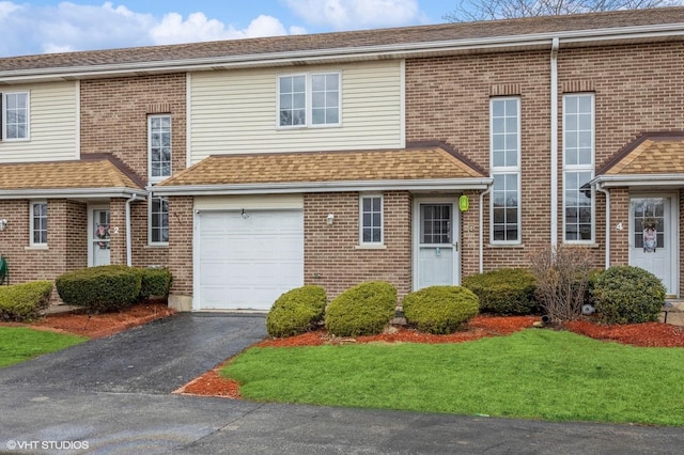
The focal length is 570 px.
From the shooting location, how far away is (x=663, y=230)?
482 inches

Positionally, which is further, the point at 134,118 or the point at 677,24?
the point at 134,118

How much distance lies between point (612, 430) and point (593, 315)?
17.7 ft

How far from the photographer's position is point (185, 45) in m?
16.8

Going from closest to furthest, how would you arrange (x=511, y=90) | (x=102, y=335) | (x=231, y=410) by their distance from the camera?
(x=231, y=410) → (x=102, y=335) → (x=511, y=90)

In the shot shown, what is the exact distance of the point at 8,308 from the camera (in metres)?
11.1

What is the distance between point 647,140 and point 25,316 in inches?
526

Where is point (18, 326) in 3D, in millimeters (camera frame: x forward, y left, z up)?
(10891, 6140, -1878)

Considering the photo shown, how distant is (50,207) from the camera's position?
45.9 feet

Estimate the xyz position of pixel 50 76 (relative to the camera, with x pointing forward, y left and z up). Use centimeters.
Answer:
(1491, 757, 393)

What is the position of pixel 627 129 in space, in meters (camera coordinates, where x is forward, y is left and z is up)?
(12.55, -6.26, 2.14)

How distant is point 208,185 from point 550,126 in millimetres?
7782

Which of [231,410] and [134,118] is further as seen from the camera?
[134,118]

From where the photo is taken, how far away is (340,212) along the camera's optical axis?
12.6 metres

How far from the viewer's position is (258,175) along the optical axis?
42.9ft

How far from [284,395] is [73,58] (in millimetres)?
14014

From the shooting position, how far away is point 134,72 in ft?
48.0

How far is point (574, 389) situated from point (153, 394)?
16.5 feet

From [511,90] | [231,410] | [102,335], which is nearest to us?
[231,410]

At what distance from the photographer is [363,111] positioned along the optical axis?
13680 millimetres

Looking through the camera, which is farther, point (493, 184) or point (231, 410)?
point (493, 184)

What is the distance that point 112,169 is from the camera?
1455 cm

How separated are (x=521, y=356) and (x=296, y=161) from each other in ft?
24.5
